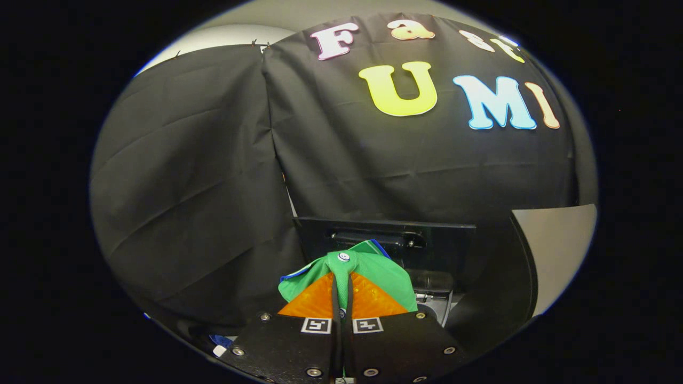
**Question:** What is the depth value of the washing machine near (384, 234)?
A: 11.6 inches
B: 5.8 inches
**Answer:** A

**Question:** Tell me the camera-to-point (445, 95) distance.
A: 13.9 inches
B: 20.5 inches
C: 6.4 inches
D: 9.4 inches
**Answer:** B

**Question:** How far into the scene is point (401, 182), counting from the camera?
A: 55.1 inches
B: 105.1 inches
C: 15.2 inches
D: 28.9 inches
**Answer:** D

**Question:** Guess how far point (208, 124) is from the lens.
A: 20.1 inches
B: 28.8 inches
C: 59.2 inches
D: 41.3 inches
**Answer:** A

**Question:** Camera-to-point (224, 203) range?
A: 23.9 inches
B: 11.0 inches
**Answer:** A

